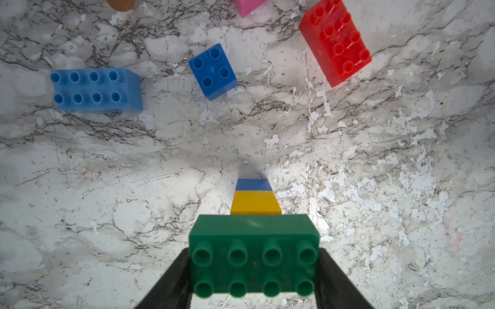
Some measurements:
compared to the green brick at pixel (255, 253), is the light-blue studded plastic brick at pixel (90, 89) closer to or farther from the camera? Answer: farther
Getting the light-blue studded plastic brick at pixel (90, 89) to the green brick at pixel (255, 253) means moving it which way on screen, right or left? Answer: right
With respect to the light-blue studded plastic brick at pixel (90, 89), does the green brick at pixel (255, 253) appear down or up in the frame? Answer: down
